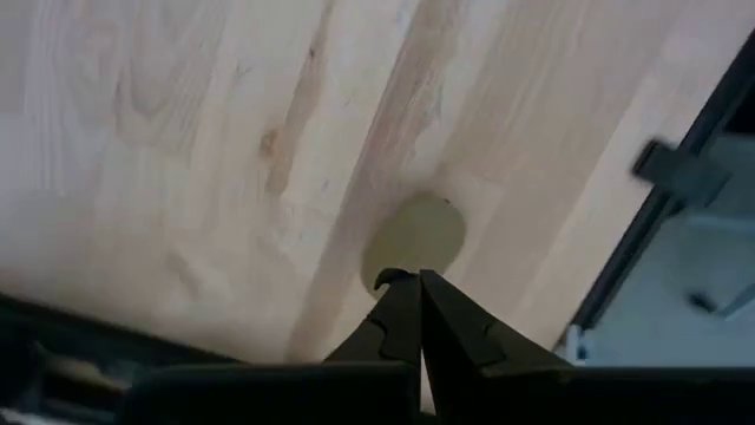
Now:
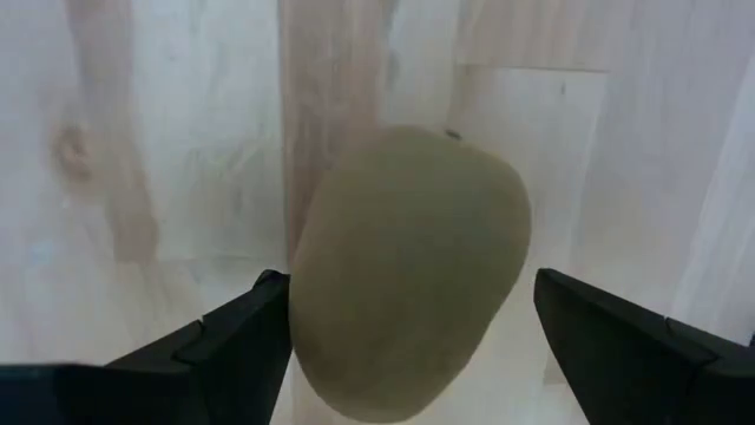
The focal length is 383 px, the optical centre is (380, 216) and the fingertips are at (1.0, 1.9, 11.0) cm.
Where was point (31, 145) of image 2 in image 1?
[254, 133]
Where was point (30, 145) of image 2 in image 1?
[254, 133]
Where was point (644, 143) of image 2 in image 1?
[516, 225]
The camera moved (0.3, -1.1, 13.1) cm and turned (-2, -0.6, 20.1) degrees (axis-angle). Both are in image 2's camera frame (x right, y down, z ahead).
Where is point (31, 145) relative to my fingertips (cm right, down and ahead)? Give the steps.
Same point in image 1: (254, 133)
Lens distortion: small
With the camera's turn undone = (254, 133) rotated by (2, 0.6, -20.1) degrees = (234, 167)
Parallax in x = 234 − 31 = 203 px
Pixels from centre = 234 − 380 = -146 px
Depth = (focal length × move right − pixels from centre × move ahead) ÷ parallax = (383 × 0.3 − (-146) × 13.1) ÷ 203 = (114.9 − (-1912.6)) ÷ 203 = 2027.5 ÷ 203 = 10.0 cm
Right of the camera = (x − centre x) × depth ÷ focal length = (31 − 380) × 10.0 ÷ 383 = -9.1 cm
Down from the camera = (y − centre y) × depth ÷ focal length = (145 − 216) × 10.0 ÷ 383 = -1.9 cm
Offset = (right, down, depth) − fingertips = (-9.1, -1.9, 10.0) − (1.0, 1.9, 11.0) = (-10.1, -3.8, -1.0) cm
If I closed now, would that point be between the fingertips? no
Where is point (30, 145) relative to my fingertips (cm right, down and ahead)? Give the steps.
Same point in image 1: (254, 133)
Lens distortion: small
With the camera's turn undone = (254, 133) rotated by (2, 0.6, -20.1) degrees = (234, 167)
Parallax in x = 234 − 30 = 204 px
Pixels from centre = 234 − 380 = -146 px
Depth = (focal length × move right − pixels from centre × move ahead) ÷ parallax = (383 × 0.3 − (-146) × 13.1) ÷ 204 = (114.9 − (-1912.6)) ÷ 204 = 2027.5 ÷ 204 = 9.9 cm
Right of the camera ≈ -9.2 cm
Down from the camera ≈ -1.8 cm
Offset = (right, down, depth) − fingertips = (-9.2, -1.8, 9.9) − (1.0, 1.9, 11.0) = (-10.2, -3.7, -1.1) cm
If I closed now, would that point be between the fingertips? no
